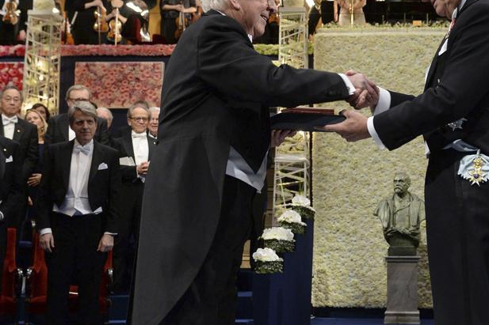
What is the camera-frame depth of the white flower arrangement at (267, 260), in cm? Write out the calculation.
Edges: (252, 260), (283, 260)
Real span across the line of sight ≈ 28.5 cm
Span in the image = 283 - 252 = 31 px
Focal length ≈ 820 px
Depth = focal length · real span / span in the image = 820 · 28.5 / 31 = 753.9 cm
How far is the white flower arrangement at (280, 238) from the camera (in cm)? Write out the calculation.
Edges: (261, 239), (295, 239)
Real span across the line of sight ≈ 33.0 cm
Span in the image = 295 - 261 = 34 px
Depth = focal length · real span / span in the image = 820 · 33.0 / 34 = 795.9 cm
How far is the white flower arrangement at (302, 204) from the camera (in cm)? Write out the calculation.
Edges: (292, 198), (314, 215)
Real span across the line of sight ≈ 33.3 cm
Span in the image = √((314 - 292)² + (215 - 198)²) = 28 px
Depth = focal length · real span / span in the image = 820 · 33.3 / 28 = 975.2 cm
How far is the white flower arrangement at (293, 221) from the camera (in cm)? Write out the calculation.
Edges: (278, 217), (304, 230)
Real span across the line of sight ≈ 31.6 cm
Span in the image = √((304 - 278)² + (230 - 217)²) = 29 px
Depth = focal length · real span / span in the image = 820 · 31.6 / 29 = 893.5 cm
